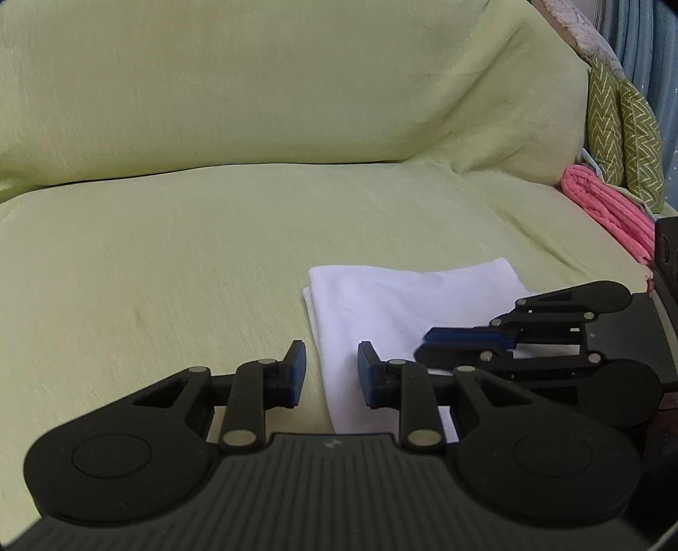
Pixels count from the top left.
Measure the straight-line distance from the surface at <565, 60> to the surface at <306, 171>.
691 millimeters
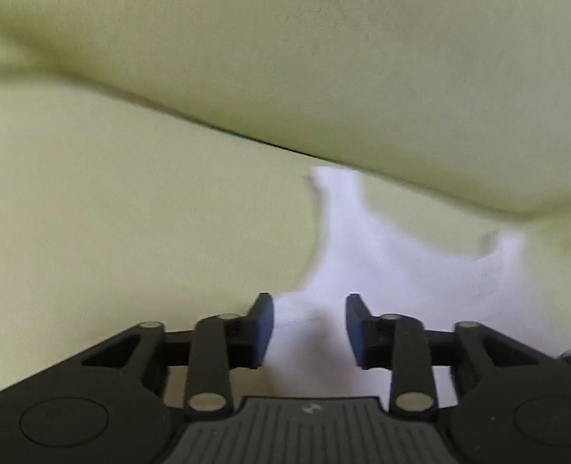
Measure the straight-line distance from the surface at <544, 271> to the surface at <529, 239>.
73 millimeters
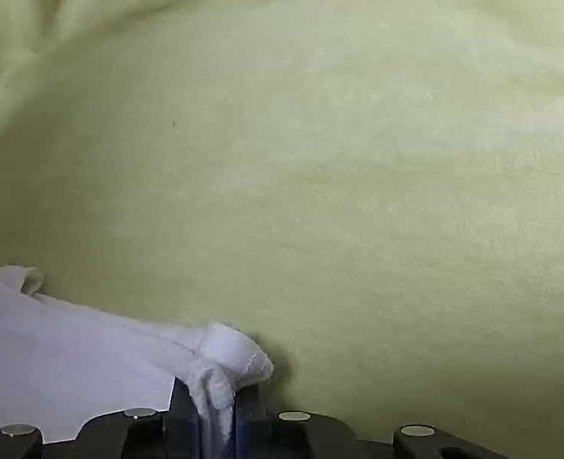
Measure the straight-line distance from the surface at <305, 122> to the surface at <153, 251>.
81 millimeters
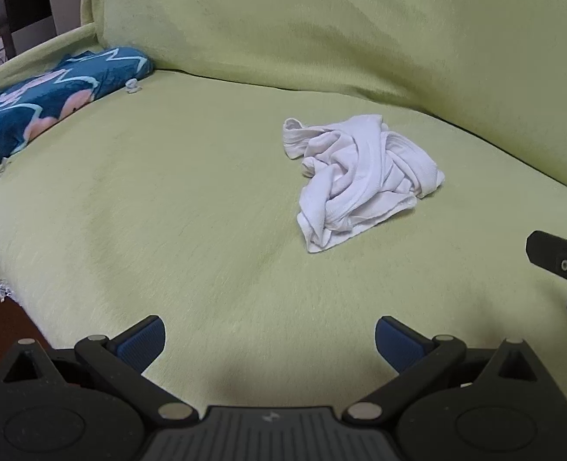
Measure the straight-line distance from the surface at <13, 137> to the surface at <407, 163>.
632 millimeters
